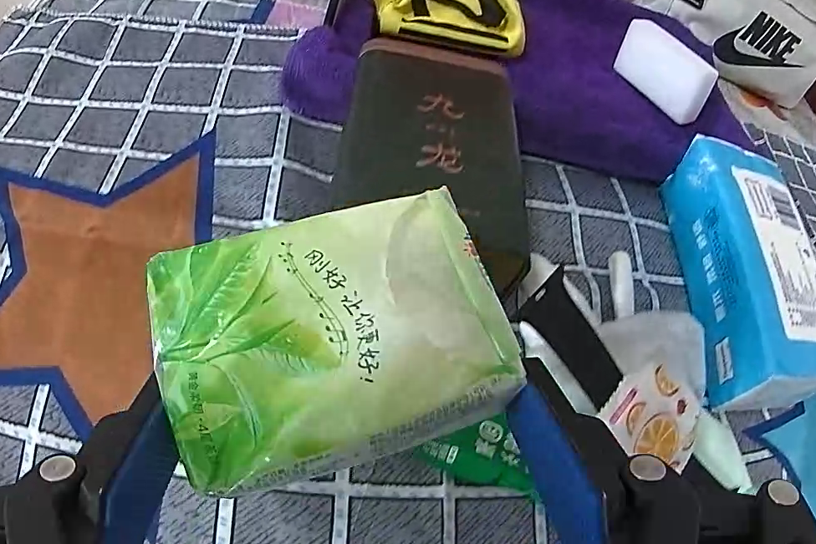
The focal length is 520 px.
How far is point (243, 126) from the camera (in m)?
0.28
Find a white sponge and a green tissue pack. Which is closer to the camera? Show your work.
White sponge: at (665, 69), depth ≈ 32.9 cm
Green tissue pack: at (331, 337), depth ≈ 10.0 cm
Comparison: 10.0 < 32.9
Answer: green tissue pack
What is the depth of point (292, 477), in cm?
9.5
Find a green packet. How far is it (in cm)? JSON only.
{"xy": [486, 454], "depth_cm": 19.1}
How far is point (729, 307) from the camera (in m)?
0.22
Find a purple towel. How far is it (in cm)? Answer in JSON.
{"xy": [569, 61], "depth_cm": 36.9}
